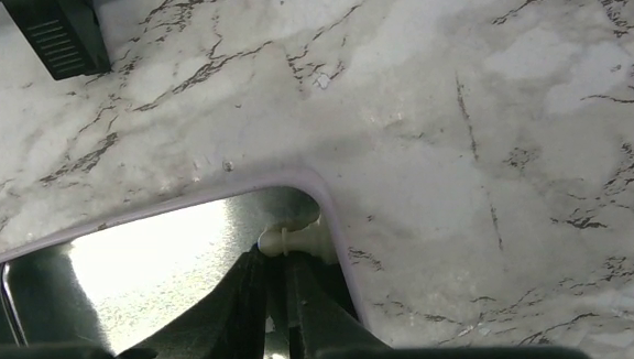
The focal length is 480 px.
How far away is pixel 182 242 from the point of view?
0.153 metres

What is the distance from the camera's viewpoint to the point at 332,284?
15.2 centimetres

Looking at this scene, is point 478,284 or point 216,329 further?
point 478,284

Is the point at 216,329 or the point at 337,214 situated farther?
the point at 337,214

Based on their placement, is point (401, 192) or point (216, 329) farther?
point (401, 192)

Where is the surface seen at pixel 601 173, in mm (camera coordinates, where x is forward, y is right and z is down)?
(151, 88, -2)

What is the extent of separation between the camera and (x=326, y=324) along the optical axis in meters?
0.088

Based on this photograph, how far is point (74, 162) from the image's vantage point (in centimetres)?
15.2

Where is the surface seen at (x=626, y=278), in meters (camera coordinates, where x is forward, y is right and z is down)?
(0.154, 0.098, 0.031)

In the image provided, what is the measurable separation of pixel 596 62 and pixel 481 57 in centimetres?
3.4

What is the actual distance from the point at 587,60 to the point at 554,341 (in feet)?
0.291

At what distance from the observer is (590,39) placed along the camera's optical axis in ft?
0.486

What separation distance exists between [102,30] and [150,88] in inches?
0.92

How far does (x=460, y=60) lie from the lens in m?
0.149

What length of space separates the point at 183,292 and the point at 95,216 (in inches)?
1.51

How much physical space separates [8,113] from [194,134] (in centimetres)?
6.2

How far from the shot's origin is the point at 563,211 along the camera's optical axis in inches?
6.00

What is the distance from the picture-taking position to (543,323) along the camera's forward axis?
0.155m

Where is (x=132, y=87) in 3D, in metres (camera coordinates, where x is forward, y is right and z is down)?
(0.150, -0.058, -0.029)

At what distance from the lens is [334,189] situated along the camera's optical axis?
152 mm

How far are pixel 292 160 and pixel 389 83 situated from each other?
0.038 m
